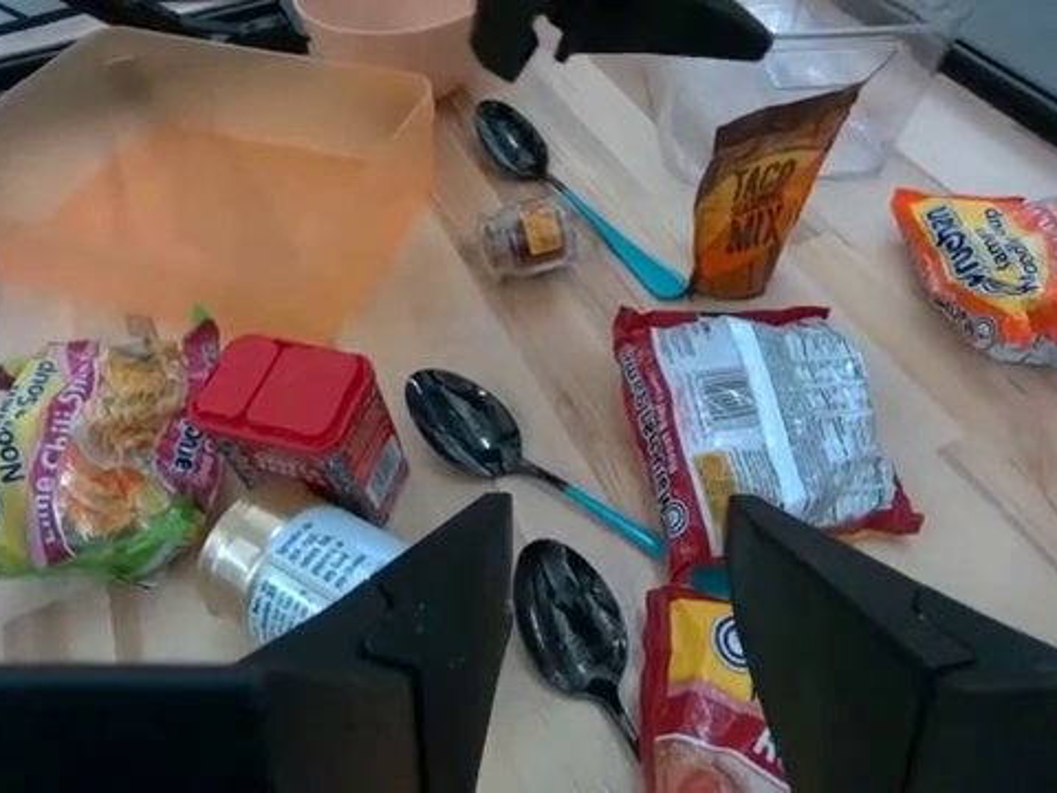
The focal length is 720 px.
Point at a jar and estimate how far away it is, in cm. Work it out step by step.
Location: (300, 560)
Opposite edges: (223, 599), (343, 509)
Size in the image = sqrt((343 - 223)^2 + (599 - 509)^2) = 150 px
Real size ≈ 5.4 cm
Depth = focal length * real size / size in the image = 720 * 5.4 / 150 = 25.9 cm
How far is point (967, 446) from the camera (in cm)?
35.2
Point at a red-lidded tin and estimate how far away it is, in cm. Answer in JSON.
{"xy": [300, 415], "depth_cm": 27.3}
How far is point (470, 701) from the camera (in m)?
0.078
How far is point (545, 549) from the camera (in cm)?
29.4
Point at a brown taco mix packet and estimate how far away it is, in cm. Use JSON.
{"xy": [756, 194], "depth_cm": 35.5}
